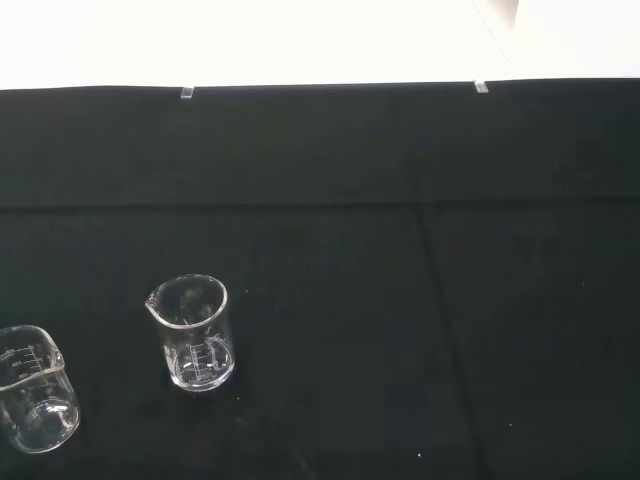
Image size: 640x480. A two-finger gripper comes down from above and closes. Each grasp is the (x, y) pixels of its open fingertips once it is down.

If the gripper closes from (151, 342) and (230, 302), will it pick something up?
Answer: Yes

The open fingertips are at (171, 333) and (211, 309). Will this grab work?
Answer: No

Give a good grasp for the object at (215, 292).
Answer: [[140, 329], [238, 307]]

